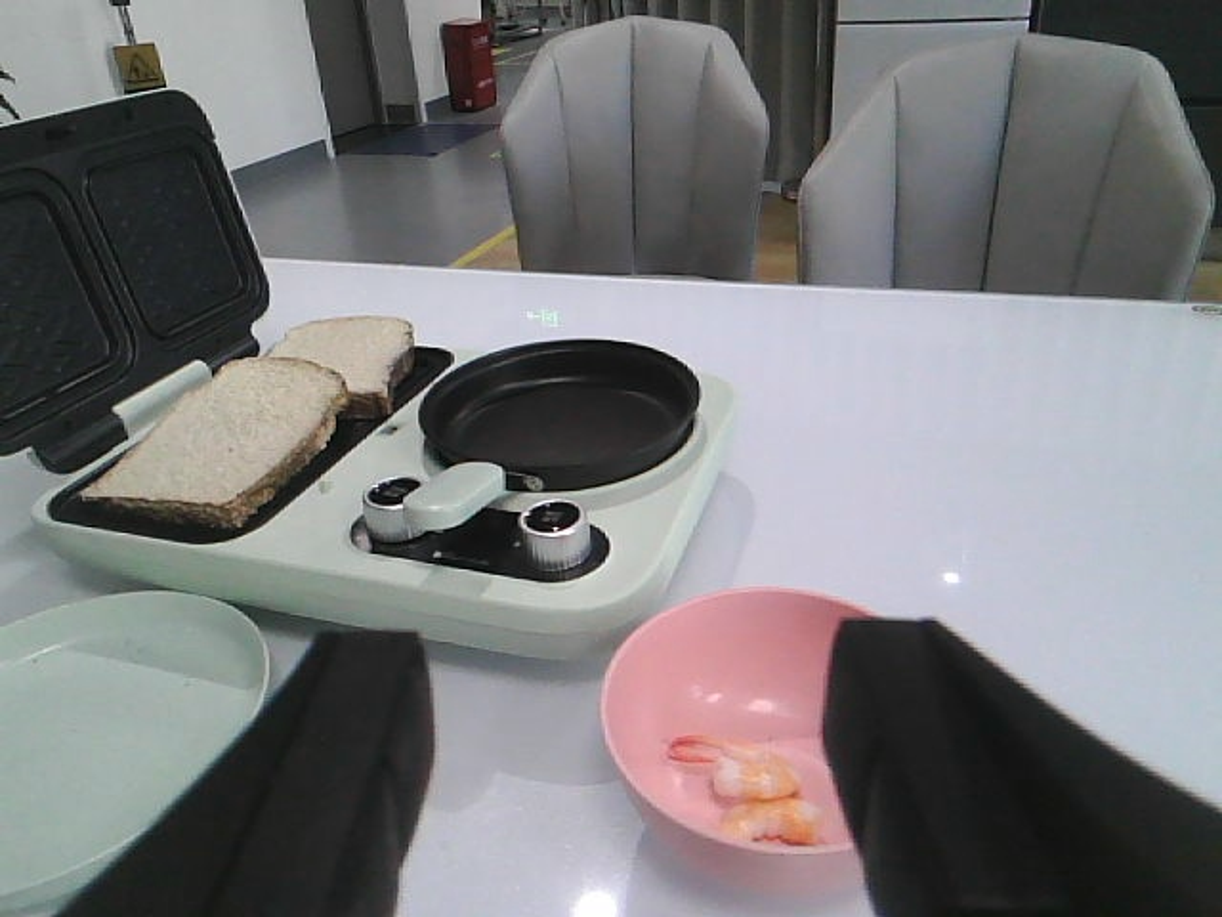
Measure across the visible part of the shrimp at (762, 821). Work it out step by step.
Physical size ≈ 3.6 cm
Edges: (722, 821), (818, 821)
Size in pixels = 818 - 722 = 96 px
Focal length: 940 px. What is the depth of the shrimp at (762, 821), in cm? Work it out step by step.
Depth = focal length × physical size / size in pixels = 940 × 3.6 / 96 = 35.2 cm
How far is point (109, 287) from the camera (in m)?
0.585
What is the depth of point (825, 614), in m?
0.401
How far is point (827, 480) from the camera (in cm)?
59.8
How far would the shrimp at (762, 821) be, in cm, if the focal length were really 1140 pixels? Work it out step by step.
Depth = focal length × physical size / size in pixels = 1140 × 3.6 / 96 = 42.8 cm
